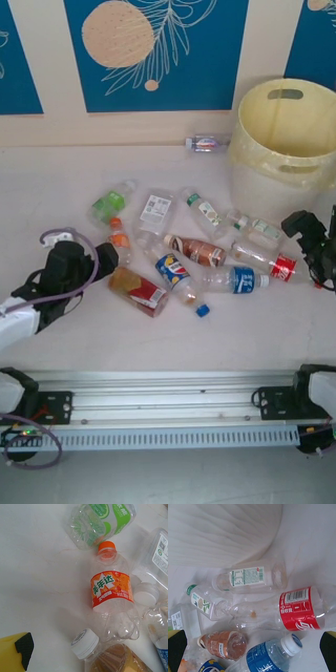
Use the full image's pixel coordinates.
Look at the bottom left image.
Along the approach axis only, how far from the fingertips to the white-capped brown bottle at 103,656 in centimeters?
approx. 3.2 centimeters

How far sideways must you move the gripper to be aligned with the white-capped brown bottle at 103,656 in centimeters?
0.4 centimeters to the right

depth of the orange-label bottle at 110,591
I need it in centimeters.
approx. 16.9 centimeters

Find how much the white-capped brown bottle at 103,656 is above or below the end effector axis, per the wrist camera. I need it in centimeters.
5.9 centimeters down

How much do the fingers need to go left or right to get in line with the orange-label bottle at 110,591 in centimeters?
1.3 centimeters to the right

